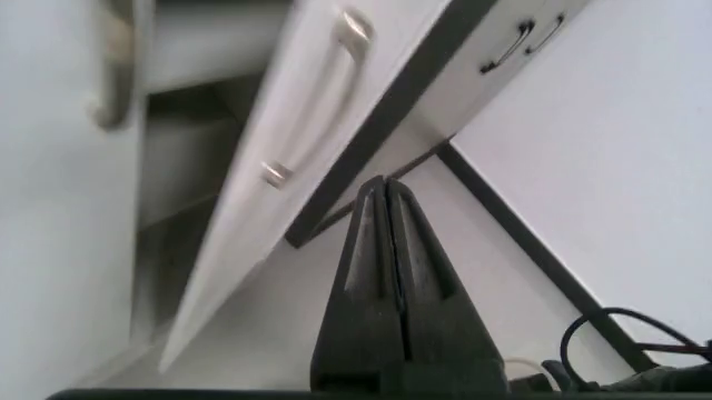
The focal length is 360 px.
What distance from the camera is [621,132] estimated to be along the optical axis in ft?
3.376

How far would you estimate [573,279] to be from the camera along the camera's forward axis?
4.085ft

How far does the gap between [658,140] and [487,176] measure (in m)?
0.492

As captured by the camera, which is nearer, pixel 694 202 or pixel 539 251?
pixel 694 202

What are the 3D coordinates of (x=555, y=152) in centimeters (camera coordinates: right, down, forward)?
(65.1, -17.3, 115.4)

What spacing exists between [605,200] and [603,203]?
0.013 m

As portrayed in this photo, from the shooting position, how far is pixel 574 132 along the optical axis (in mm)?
1100

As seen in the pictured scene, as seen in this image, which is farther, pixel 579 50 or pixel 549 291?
pixel 549 291

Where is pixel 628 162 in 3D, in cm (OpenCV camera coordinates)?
(80.6, -12.8, 104.5)

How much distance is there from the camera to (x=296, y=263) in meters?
0.926

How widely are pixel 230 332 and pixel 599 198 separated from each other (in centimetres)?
113.3

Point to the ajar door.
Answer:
(278, 211)

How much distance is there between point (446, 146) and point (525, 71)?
1.181 ft

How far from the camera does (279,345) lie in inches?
31.52

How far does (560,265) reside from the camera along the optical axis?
4.125ft

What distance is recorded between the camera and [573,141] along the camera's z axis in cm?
111.1

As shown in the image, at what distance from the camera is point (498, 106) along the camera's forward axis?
120.8 cm
